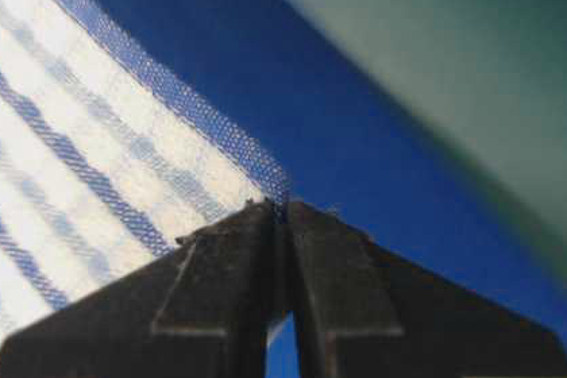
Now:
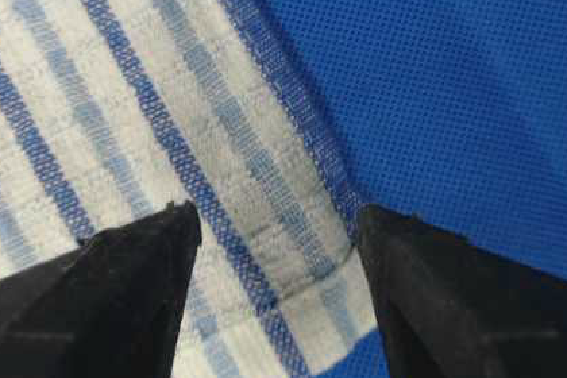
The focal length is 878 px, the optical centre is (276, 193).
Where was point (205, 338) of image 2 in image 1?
out of view
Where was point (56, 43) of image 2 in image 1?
out of view
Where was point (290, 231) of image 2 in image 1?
out of view
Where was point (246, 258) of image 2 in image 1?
out of view
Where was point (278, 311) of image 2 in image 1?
out of view
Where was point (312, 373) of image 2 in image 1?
out of view
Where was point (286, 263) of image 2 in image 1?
out of view
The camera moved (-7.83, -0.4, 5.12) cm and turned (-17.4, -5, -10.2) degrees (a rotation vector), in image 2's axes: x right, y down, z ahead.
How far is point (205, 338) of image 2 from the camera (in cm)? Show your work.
Match in image 1: out of view, so can't triangulate
Depth ≈ 18.1 cm
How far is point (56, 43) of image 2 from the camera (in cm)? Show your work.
Match in image 1: out of view, so can't triangulate
Depth ≈ 18.5 cm
